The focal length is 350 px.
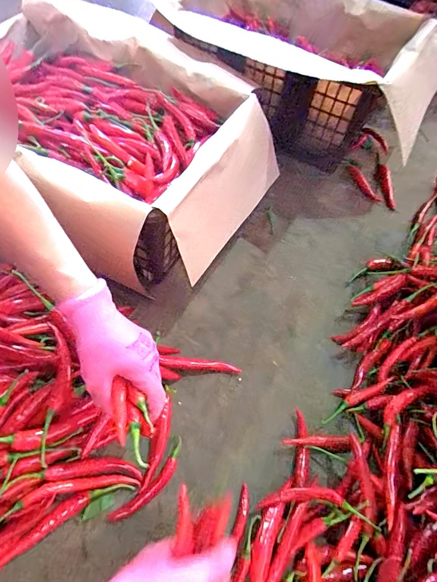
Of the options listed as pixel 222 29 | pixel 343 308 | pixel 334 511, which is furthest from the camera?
pixel 222 29

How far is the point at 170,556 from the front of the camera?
32.7 centimetres

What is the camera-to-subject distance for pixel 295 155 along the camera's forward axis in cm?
81.3

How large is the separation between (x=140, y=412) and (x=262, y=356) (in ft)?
0.82

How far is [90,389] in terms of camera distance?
36.2 centimetres

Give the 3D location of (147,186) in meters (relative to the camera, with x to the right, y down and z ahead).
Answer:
(-0.101, -0.148, 0.497)

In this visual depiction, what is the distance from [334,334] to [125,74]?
0.57 metres

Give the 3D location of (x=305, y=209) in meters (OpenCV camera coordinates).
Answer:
(0.180, -0.169, 0.729)

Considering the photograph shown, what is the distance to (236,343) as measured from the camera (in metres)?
0.57

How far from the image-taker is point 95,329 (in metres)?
0.36

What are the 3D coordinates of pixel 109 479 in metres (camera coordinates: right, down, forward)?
(-0.139, 0.240, 0.447)

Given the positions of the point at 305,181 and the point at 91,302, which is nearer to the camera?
the point at 91,302

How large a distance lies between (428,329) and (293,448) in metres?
0.27

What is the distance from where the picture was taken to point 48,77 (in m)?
0.61

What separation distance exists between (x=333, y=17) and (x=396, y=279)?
1.988 ft

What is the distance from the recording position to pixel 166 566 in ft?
1.04

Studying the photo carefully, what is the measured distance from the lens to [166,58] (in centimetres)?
60.1

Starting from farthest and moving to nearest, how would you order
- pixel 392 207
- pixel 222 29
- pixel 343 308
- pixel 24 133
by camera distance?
pixel 392 207 > pixel 222 29 > pixel 343 308 > pixel 24 133

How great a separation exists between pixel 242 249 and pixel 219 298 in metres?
0.12

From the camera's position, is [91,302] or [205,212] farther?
[205,212]

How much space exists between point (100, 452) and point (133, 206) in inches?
12.72

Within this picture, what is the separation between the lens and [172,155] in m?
0.53

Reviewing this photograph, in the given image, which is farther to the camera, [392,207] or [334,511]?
[392,207]
